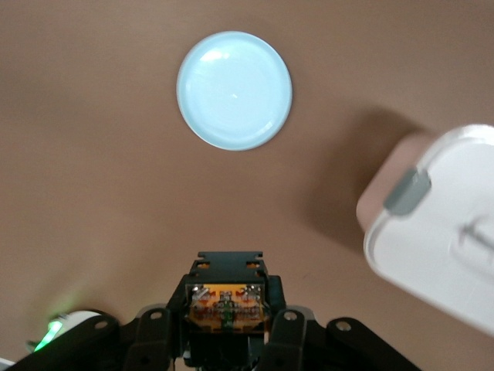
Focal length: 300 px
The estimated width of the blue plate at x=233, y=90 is 19.1 cm.
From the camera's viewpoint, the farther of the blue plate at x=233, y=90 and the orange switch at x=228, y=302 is the blue plate.
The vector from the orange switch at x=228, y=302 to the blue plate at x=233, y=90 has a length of 43.4 cm.
